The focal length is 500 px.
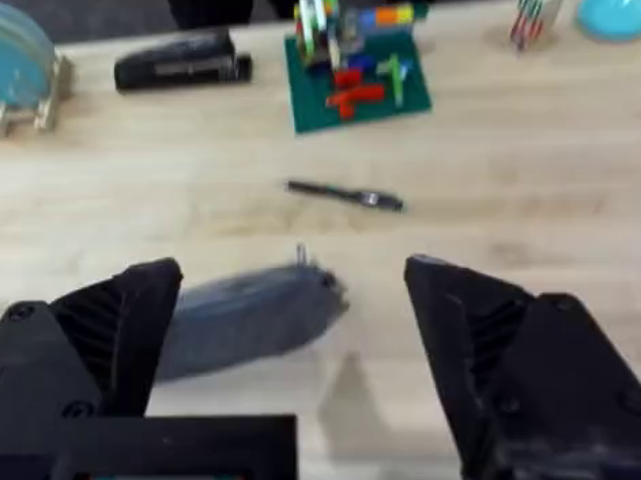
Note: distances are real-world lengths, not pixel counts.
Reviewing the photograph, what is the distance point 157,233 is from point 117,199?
74mm

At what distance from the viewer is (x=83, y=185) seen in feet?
1.959

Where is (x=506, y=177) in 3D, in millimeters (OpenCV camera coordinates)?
(194, -66, 533)

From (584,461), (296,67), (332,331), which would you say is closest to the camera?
(584,461)

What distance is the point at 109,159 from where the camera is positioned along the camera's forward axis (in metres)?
0.607

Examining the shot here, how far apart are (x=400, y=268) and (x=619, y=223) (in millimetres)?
213

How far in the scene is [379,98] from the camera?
0.586 metres

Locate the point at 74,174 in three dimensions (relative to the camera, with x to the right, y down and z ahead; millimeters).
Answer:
(-309, -82, 606)

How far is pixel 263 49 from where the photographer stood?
0.649 meters

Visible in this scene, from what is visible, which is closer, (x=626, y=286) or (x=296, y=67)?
(x=626, y=286)

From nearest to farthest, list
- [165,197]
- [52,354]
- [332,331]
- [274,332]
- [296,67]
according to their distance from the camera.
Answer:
[52,354]
[274,332]
[332,331]
[165,197]
[296,67]

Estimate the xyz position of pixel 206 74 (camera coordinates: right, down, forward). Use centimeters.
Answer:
(-14.6, -21.3, 62.5)

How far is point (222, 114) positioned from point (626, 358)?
1.622 feet

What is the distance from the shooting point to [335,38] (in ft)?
1.726

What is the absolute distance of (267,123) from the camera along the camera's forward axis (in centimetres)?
60.0

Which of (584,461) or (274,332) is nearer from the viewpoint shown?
(584,461)

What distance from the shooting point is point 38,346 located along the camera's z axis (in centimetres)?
12.5

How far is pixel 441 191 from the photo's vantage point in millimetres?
536

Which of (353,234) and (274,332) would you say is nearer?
(274,332)

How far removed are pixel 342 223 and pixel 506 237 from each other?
0.540 feet

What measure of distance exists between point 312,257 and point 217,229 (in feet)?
0.375

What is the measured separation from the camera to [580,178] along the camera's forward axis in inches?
20.56

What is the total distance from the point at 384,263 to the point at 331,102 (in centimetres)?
20.8
